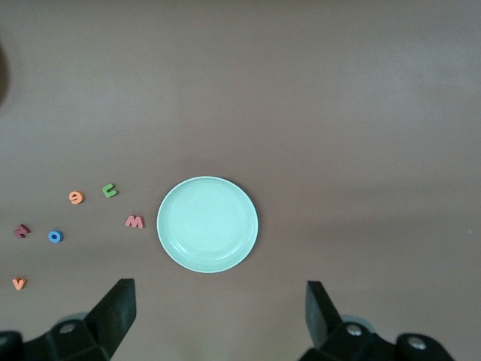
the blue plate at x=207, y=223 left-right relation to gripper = left
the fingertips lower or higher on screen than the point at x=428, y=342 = higher
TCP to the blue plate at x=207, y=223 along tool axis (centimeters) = 42.1
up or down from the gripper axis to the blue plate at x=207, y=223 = down
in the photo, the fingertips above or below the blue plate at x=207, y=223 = below
